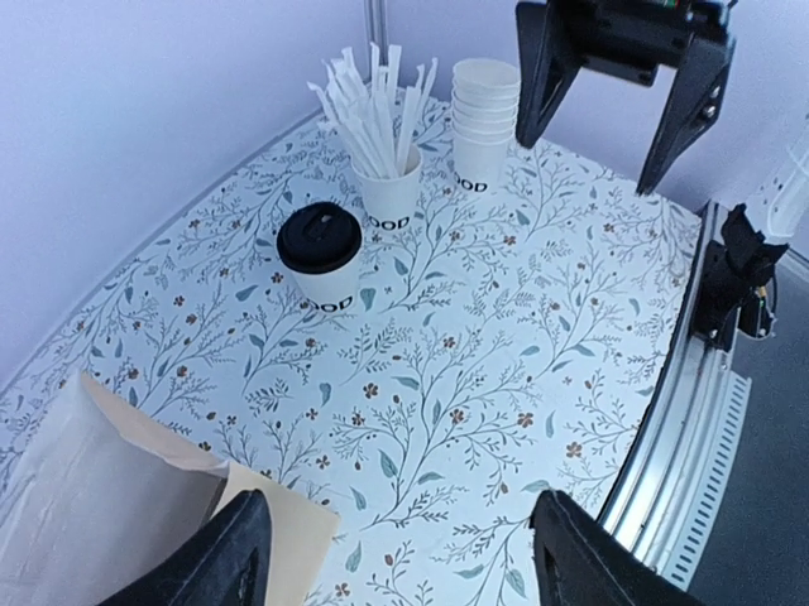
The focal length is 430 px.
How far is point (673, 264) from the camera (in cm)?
54.4
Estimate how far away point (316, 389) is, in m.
0.459
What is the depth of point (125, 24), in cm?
40.3
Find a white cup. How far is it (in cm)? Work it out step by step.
Pixel: (388, 198)
Endpoints: (362, 198), (419, 183)
Apparent span = √((419 − 362)² + (198 − 183)²) = 59 px
True span ≈ 7.2 cm
Depth = focal length × true span / apparent span = 430 × 7.2 / 59 = 52.5 cm
